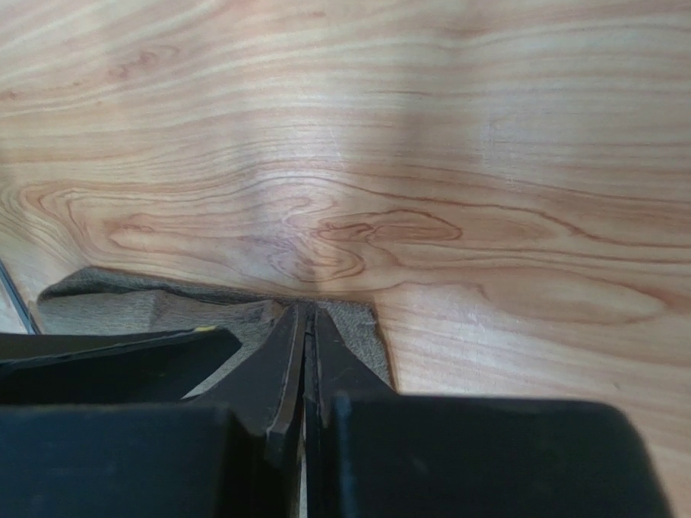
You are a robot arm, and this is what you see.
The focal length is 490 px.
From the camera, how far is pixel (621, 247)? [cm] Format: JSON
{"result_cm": 12}

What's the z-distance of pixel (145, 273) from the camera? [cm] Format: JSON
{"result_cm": 26}

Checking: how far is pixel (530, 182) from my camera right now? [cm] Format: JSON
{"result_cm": 13}

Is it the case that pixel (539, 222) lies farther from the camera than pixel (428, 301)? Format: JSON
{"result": false}

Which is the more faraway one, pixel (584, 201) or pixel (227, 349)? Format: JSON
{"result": "pixel (227, 349)"}

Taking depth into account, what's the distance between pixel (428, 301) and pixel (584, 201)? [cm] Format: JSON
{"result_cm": 6}

